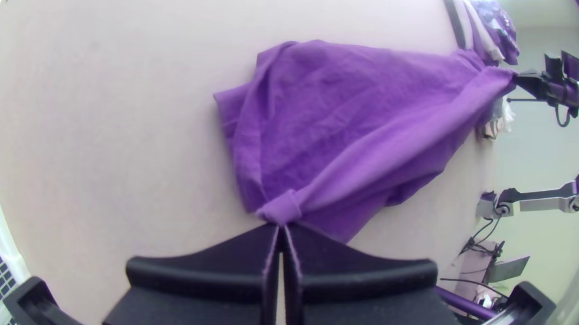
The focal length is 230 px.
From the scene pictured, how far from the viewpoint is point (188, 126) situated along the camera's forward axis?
0.535 feet

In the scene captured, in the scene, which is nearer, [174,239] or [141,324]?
[141,324]

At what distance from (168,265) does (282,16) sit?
226 mm

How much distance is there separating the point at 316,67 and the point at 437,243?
1.392 feet

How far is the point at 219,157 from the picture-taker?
0.177 meters

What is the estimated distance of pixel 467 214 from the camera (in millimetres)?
463

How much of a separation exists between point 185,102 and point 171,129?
2.4cm

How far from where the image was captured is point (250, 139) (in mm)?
168

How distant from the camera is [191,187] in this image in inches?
6.61

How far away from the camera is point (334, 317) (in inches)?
1.39

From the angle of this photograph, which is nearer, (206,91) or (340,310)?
(340,310)

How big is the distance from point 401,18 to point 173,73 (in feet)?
1.113

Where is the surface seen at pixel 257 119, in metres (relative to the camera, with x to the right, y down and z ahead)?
(-0.024, -0.033, 0.169)

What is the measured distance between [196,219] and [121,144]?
0.286 feet

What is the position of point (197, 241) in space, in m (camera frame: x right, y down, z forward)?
(-0.078, 0.067, 0.172)

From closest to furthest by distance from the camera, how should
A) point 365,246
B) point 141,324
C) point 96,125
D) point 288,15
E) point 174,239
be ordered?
1. point 141,324
2. point 96,125
3. point 174,239
4. point 288,15
5. point 365,246

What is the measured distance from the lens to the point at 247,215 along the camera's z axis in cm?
19.1

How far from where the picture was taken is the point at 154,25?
0.456 ft

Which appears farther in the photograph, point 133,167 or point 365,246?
point 365,246

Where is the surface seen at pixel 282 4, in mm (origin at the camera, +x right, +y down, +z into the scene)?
(-5, -160, 189)

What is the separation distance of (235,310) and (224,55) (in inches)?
7.28

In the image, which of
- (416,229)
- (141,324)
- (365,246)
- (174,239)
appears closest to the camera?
(141,324)

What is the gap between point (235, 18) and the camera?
0.170 meters
